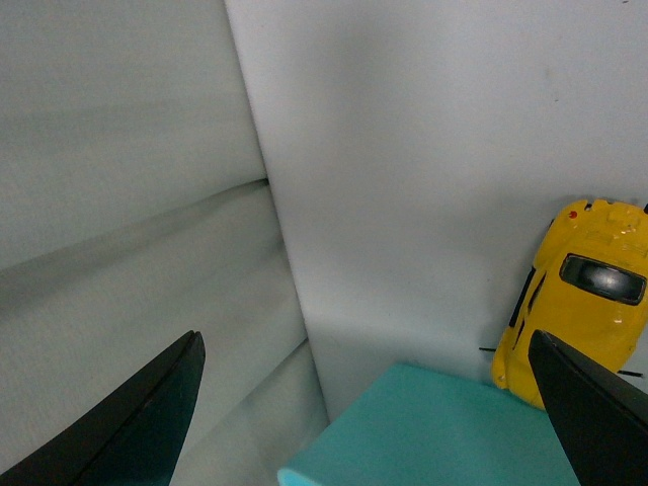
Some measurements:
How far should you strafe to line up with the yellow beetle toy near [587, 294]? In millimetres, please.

91 mm right, roughly.

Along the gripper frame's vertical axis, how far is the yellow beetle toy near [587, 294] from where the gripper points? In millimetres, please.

It's 22 mm down in the gripper's frame.

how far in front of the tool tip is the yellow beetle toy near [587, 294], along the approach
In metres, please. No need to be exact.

Still 0.05 m.

